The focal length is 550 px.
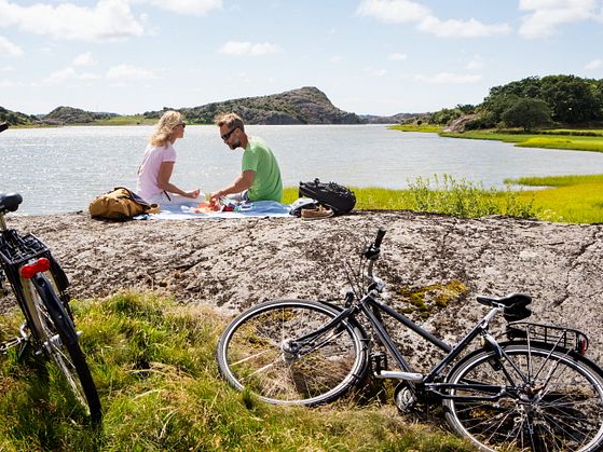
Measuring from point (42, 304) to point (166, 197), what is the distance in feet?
19.8

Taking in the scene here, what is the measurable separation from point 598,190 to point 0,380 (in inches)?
906

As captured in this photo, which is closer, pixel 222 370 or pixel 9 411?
pixel 9 411

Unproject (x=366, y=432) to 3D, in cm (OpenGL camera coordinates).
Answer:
(41, -133, -362)

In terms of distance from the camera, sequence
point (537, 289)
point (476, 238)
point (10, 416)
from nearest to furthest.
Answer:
point (10, 416) < point (537, 289) < point (476, 238)

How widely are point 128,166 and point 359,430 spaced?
4774 cm

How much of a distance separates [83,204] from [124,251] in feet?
62.9

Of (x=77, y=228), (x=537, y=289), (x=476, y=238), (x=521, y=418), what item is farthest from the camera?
(x=77, y=228)

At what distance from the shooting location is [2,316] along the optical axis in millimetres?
4420

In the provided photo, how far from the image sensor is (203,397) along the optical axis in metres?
3.54

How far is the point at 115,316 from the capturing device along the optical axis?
4.37m

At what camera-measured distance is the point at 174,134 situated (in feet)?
30.4

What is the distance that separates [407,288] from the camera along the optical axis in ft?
17.5

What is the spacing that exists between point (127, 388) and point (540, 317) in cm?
346

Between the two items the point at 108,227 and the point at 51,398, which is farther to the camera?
the point at 108,227

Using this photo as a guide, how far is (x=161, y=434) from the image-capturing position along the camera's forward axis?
3.14m

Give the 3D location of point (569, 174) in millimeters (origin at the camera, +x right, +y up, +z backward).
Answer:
(16831, 3270, -36267)

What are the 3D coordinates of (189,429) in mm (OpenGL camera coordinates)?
(-661, -1200, -3219)

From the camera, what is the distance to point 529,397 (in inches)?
154

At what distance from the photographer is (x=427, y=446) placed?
11.9 feet

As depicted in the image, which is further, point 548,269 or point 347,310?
point 548,269

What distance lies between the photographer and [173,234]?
22.5ft

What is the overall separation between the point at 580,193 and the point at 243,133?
667 inches
